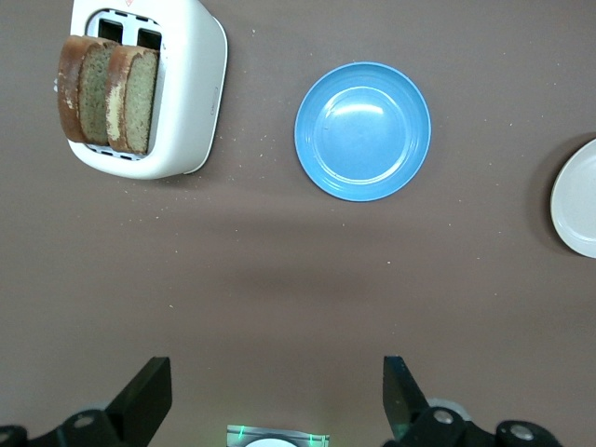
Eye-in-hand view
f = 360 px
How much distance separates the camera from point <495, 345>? 628 millimetres
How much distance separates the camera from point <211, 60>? 456 millimetres
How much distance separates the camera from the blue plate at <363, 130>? 542 millimetres
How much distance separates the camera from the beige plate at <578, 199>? 554 millimetres
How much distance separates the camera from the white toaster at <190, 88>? 406 millimetres
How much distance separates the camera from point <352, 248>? 593 millimetres
